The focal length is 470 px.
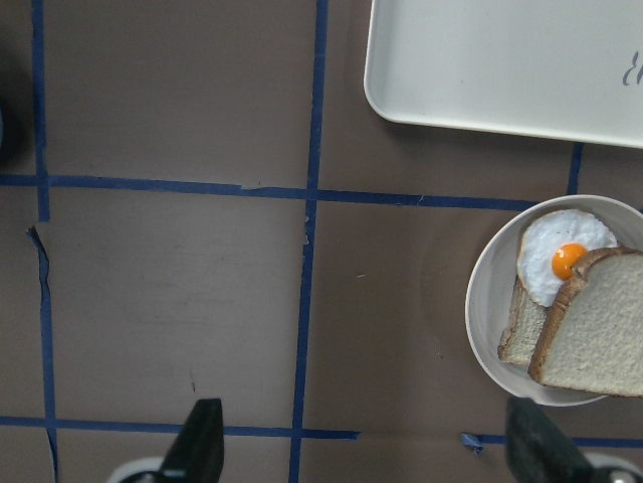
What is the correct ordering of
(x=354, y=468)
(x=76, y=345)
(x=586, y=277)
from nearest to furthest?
1. (x=586, y=277)
2. (x=76, y=345)
3. (x=354, y=468)

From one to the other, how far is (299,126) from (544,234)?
0.235 m

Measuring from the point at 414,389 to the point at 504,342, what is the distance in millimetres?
97

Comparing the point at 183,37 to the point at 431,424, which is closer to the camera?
the point at 183,37

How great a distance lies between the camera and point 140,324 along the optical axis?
43.7 centimetres

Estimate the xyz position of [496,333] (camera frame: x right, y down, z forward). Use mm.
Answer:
(164, 86, 443)

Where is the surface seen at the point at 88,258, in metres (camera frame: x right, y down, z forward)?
(-0.215, 0.013, 0.426)

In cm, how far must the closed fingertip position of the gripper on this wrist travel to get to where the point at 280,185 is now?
28.7

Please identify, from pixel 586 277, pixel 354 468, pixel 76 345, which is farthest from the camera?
pixel 354 468

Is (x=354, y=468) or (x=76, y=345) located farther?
(x=354, y=468)

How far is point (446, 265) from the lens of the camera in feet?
1.433

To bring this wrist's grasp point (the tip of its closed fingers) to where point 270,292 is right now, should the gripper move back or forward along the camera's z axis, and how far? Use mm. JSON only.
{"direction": "forward", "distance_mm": 276}

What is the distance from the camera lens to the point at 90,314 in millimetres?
435

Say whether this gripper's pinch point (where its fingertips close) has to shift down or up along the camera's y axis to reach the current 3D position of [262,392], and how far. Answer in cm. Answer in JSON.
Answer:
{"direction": "down", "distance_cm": 8.8}

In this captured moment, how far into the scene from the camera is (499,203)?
429 mm

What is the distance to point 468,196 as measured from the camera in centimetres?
42.6

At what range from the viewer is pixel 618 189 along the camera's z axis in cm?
43.1

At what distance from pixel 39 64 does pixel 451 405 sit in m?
0.488

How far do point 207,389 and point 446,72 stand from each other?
366 mm

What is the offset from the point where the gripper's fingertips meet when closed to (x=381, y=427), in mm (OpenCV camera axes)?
(44, 125, 302)

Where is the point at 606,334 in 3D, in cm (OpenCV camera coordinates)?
(25.1, 8.1, 41.4)

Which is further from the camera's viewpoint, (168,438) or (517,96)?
(168,438)

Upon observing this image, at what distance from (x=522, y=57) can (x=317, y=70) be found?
179mm

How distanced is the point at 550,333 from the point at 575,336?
2.3 centimetres

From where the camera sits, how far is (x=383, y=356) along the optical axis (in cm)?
45.0

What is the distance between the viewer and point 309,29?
1.309 feet

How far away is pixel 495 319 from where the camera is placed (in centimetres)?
44.1
